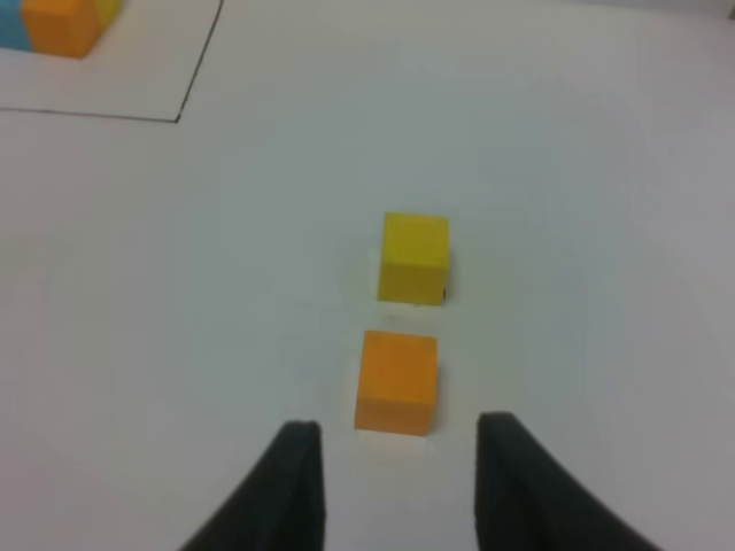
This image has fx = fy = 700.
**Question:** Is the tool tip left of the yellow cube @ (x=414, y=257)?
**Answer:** Yep.

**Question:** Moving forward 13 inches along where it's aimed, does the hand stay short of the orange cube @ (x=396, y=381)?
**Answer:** Nope.

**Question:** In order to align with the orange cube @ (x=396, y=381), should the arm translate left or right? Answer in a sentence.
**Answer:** The lateral correction needed for the orange cube @ (x=396, y=381) is to the right.

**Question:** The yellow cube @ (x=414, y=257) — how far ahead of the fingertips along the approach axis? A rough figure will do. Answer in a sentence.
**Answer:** The fingertips would come level with the yellow cube @ (x=414, y=257) after a forward move of 11 inches.

